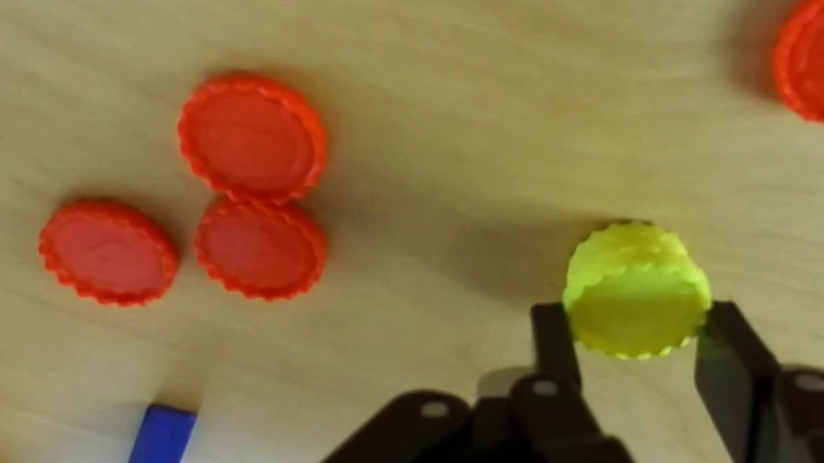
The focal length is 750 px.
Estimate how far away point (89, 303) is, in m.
0.209
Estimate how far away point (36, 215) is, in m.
0.188
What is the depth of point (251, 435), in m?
0.250
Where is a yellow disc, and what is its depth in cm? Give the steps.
Pixel: (636, 298)
Endpoints: (565, 290), (709, 290)
Apparent span = 709 - 565 = 144 px
Actual span ≈ 3.0 cm
Depth = focal length · actual span / apparent span = 750 · 3.0 / 144 = 15.6 cm
